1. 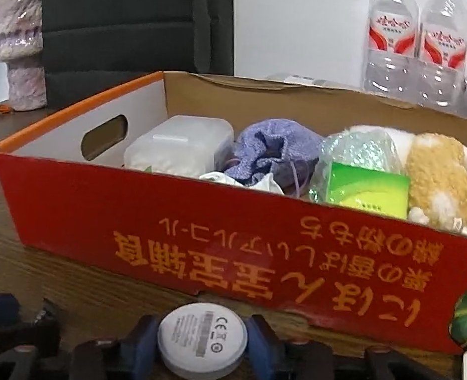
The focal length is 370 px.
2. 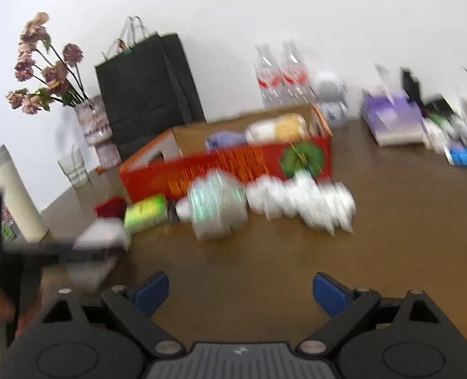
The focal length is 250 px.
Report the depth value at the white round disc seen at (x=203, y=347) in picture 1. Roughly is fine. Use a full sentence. The white round disc seen at (x=203, y=347) in picture 1 is at a depth of 13 centimeters.
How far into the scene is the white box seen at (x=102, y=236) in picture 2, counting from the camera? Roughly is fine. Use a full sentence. In camera coordinates, the white box seen at (x=102, y=236) in picture 2 has a depth of 26 centimeters.
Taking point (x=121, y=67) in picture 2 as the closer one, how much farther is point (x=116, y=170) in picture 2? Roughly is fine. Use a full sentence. The depth of point (x=116, y=170) in picture 2 exceeds that of point (x=121, y=67) in picture 2 by 12 centimeters.
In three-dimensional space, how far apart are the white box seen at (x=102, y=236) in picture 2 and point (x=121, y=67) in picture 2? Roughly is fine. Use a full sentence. A straight line from the white box seen at (x=102, y=236) in picture 2 to point (x=121, y=67) in picture 2 would be 52 centimeters long.
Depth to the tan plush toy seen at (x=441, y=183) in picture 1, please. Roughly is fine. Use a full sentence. The tan plush toy seen at (x=441, y=183) in picture 1 is at a depth of 22 centimeters.
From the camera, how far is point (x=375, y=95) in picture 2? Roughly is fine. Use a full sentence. Looking through the camera, point (x=375, y=95) in picture 2 is about 43 centimeters away.
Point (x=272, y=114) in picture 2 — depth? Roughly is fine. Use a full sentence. Point (x=272, y=114) in picture 2 appears at a camera distance of 50 centimeters.
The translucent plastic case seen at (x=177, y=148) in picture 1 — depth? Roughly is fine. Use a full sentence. The camera's distance to the translucent plastic case seen at (x=177, y=148) in picture 1 comes out to 27 centimeters.
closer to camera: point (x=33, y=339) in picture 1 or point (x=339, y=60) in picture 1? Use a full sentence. Of point (x=33, y=339) in picture 1 and point (x=339, y=60) in picture 1, nearest the camera position is point (x=33, y=339) in picture 1.
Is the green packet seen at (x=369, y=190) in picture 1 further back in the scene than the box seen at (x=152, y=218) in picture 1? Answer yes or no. yes
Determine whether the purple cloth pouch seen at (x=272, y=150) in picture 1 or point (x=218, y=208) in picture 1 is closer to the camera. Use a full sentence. Between the purple cloth pouch seen at (x=272, y=150) in picture 1 and point (x=218, y=208) in picture 1, the one that comes first in depth is point (x=218, y=208) in picture 1.
